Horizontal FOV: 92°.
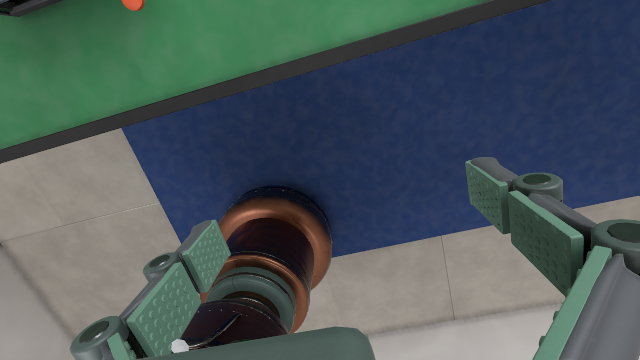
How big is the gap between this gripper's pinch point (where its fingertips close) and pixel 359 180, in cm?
121.1

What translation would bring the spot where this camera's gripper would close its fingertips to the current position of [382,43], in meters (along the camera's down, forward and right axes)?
(-0.225, 0.298, 0.085)

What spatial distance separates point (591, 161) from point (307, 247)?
1.23 meters

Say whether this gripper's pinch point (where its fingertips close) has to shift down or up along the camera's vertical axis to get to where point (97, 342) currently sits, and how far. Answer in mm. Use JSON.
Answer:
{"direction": "down", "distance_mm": 36}

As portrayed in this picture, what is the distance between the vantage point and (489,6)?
1.458 ft

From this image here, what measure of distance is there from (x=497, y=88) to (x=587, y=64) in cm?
32.1

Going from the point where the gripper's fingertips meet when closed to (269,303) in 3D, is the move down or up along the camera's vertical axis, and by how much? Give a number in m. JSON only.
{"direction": "down", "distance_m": 0.364}

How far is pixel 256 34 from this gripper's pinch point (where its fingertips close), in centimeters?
40.9

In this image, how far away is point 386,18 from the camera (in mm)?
464

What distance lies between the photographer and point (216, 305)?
77.5 centimetres

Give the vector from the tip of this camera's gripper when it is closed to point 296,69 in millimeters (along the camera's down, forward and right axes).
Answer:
(-193, 319, -48)

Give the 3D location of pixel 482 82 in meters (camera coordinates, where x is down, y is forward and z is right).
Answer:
(-0.377, 1.192, 0.628)

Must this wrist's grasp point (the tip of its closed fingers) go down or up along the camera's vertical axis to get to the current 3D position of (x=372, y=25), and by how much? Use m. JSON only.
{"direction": "up", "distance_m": 0.252}

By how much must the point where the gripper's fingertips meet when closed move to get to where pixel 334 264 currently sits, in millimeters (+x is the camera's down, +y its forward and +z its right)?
(410, 1388, 63)

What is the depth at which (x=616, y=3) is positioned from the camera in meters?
1.07

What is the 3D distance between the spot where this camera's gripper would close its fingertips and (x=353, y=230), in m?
1.32

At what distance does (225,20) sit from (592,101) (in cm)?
140.7

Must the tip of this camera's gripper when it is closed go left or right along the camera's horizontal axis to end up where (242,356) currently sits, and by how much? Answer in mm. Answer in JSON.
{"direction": "left", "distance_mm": 18}

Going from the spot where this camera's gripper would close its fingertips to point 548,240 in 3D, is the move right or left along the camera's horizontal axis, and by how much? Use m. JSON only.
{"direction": "right", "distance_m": 0.064}

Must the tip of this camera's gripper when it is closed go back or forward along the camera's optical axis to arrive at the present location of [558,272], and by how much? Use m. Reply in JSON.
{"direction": "back", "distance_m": 0.073}
